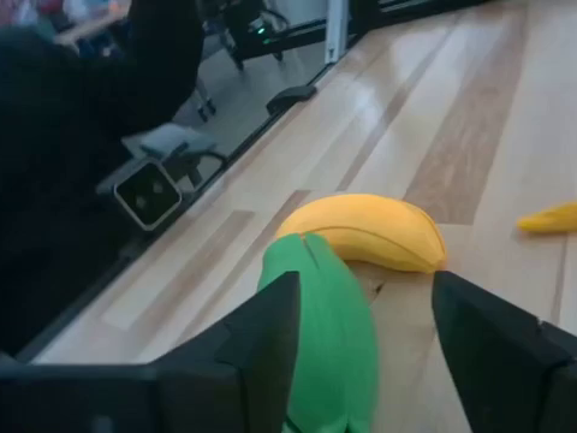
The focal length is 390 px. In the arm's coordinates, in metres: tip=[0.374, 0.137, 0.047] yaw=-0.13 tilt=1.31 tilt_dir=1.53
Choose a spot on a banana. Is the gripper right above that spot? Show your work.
Banana: pixel (366, 232)
Going straight down, the gripper lands at: (410, 400)
Gap right in the image: about -0.005 m
Gap up in the image: about 0.069 m
Image right, in the arm's axes = (cos(yaw), sin(yaw)) = (cos(-0.13), sin(-0.13)) = (0.992, -0.130)
Image up, in the arm's axes = (-sin(yaw), cos(yaw)) = (0.130, 0.992)
Move = gap right * image right + gap up * image up = -0.005 * (0.992, -0.130) + 0.069 * (0.130, 0.992) = (0.004, 0.069) m
New position = tip + move = (0.374, 0.137) + (0.004, 0.069) = (0.378, 0.206) m
Length of the move = sqrt(0.004^2 + 0.069^2) = 0.069 m
Lined up (within 0.02 m)? 0.069 >= 0.02, so no
